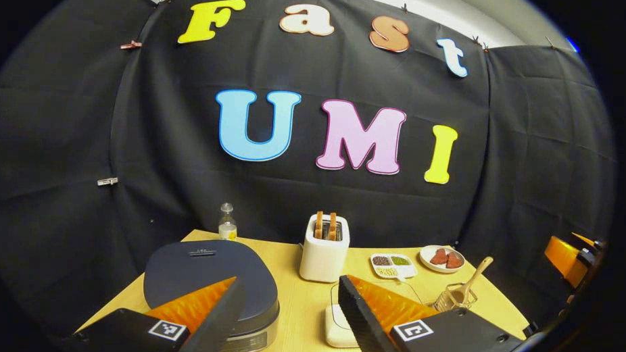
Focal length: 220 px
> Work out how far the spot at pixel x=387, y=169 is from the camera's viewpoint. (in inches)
30.7 inches.
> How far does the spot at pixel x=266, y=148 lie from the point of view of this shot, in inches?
30.7 inches.
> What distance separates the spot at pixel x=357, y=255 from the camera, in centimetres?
73.6 centimetres.
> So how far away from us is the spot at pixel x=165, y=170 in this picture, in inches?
29.0 inches.
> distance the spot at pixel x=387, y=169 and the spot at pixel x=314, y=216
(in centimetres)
34.1 centimetres.
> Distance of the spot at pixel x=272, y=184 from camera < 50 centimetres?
No.
